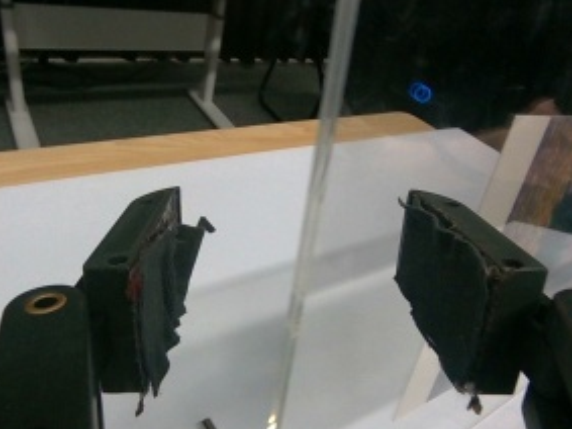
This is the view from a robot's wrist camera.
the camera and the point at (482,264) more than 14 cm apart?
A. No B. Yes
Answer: A
